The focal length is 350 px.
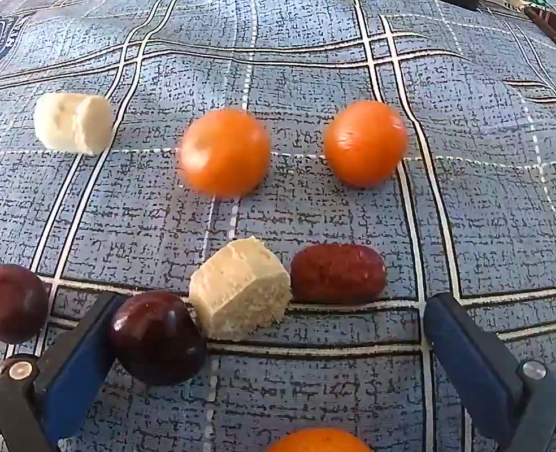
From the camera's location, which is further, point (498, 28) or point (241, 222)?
point (498, 28)

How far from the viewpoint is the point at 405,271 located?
0.401ft

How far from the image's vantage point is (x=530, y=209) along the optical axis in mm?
135

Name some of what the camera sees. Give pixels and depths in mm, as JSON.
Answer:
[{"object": "wrinkled red-brown date", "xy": [339, 274], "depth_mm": 108}, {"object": "pale cut banana chunk", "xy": [240, 288], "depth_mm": 93}, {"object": "glossy dark red cherry", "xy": [158, 339], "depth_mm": 87}]

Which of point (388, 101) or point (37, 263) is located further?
point (388, 101)

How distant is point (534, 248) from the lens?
125mm

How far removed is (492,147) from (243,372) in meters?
0.159

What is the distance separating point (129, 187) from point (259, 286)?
0.082 m

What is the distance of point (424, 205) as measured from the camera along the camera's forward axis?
0.448 feet

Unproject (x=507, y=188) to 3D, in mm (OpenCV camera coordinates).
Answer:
(111, -16, 142)

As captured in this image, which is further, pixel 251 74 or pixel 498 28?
pixel 498 28

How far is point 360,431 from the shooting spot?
9.3 cm

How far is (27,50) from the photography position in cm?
21.2

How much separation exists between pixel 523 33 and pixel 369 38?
19.0 centimetres

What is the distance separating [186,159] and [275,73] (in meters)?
0.086

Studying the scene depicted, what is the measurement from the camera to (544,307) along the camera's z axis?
0.363 feet

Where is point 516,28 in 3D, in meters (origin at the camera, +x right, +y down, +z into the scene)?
(0.223, -0.176, 0.226)

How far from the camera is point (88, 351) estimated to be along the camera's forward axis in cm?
8.0
